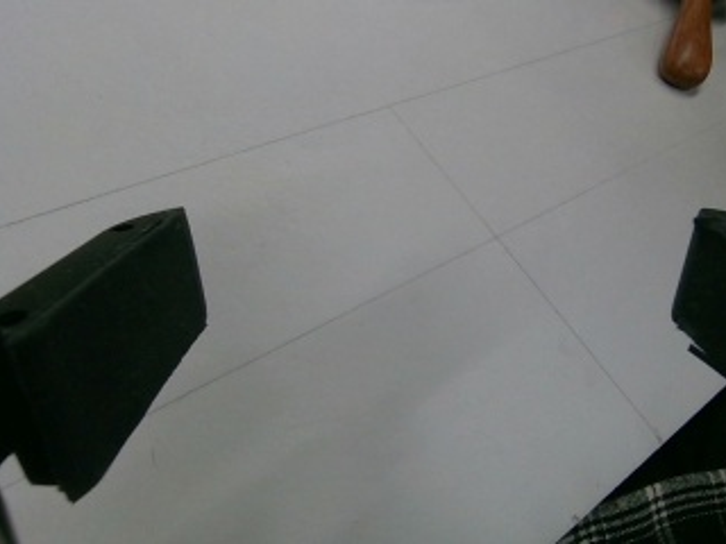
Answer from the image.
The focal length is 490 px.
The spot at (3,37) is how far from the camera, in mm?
~247 mm.
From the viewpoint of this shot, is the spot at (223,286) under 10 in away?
Yes.
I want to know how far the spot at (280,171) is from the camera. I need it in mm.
~228 mm.
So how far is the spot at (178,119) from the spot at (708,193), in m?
~0.280 m.
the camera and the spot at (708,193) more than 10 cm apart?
Yes.
